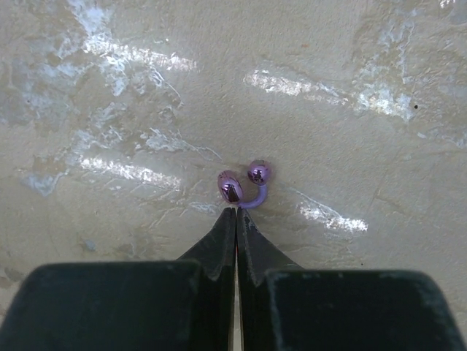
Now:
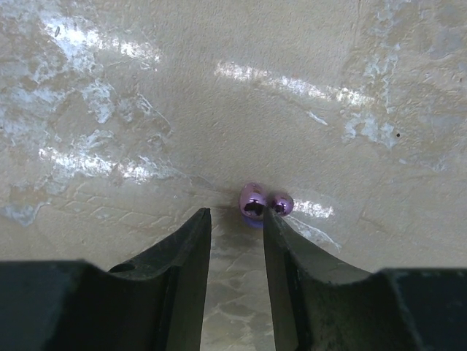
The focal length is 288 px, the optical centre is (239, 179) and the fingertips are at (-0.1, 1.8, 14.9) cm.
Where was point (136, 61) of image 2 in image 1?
[149, 35]
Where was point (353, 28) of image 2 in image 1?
out of view
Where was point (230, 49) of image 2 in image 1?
[239, 21]
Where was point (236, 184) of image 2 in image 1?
[245, 158]
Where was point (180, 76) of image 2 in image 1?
[191, 49]
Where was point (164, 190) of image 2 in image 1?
[173, 163]
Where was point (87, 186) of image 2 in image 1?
[102, 157]
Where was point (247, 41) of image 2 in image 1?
[256, 12]
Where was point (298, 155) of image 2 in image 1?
[307, 128]
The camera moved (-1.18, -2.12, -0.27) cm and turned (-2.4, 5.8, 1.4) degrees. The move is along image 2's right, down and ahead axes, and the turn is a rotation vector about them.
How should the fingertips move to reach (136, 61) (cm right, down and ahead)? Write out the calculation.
Match in image 1: (149, 35)
Lens distortion: small
Without the rotation = (149, 35) rotated by (2.4, -5.8, -1.4) degrees = (109, 16)
Disparity in y = 16 - 61 = -45 px
Pixels from centre = 16 - 179 = -163 px
Depth = (focal length · move down - pixels from centre · move ahead) / disparity = (288 · (-2.12) - (-163) · (-0.27)) / (-45) = (-610.56 - 44.01) / (-45) = -654.57 / (-45) = 14.5 cm
Right of the camera = (x - centre x) · depth / focal length = (136 - 239) · 14.5 / 288 = -5.2 cm
Down from the camera = (y - centre y) · depth / focal length = (61 - 179) · 14.5 / 288 = -5.9 cm
From the fingertips = (right, down, depth) - fingertips = (-5.2, -5.9, 14.5) - (-0.1, 1.8, 14.9) = (-5.1, -7.7, -0.4) cm
Between the fingers? no
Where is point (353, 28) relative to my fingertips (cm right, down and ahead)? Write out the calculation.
Match in image 1: out of view, so can't triangulate
Depth by eye ≈ 14.1 cm
Right of the camera ≈ 5.7 cm
Down from the camera ≈ -7.5 cm
From the fingertips = (right, down, depth) - fingertips = (5.7, -7.5, 14.1) - (-0.1, 1.8, 14.9) = (5.8, -9.3, -0.8) cm
Between the fingers? no
